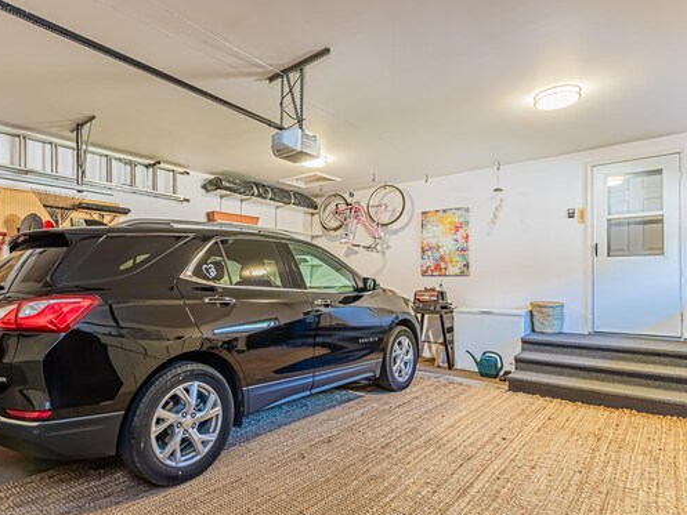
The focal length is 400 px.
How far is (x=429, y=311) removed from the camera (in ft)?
18.7

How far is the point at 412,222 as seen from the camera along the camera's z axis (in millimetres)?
6750

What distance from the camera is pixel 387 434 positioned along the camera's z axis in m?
2.88

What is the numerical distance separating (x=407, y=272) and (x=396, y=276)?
0.70ft

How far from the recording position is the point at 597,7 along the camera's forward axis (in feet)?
8.12

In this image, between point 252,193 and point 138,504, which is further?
point 252,193

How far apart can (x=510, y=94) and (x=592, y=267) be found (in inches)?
108

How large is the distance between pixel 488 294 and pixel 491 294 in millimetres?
39

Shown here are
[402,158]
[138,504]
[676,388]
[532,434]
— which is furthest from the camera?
[402,158]

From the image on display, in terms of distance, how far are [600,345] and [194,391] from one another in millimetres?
4144

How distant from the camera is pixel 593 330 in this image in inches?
203

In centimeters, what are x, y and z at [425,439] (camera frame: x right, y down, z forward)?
(57, 129, 282)

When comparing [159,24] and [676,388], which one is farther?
[676,388]

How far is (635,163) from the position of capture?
5049mm

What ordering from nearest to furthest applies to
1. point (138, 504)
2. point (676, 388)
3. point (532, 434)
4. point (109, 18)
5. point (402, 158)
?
point (138, 504) → point (109, 18) → point (532, 434) → point (676, 388) → point (402, 158)

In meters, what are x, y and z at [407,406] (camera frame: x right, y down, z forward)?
(0.55, 1.32, 3.53)

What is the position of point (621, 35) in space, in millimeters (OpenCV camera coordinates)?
(1762, -1417, 2756)

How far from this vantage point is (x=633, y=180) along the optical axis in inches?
201

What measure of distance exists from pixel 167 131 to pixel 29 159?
1.47m

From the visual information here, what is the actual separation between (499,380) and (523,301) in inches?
53.0

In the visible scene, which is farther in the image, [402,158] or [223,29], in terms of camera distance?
[402,158]

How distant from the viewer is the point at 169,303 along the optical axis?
7.00ft

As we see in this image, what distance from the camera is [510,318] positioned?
5.15 meters
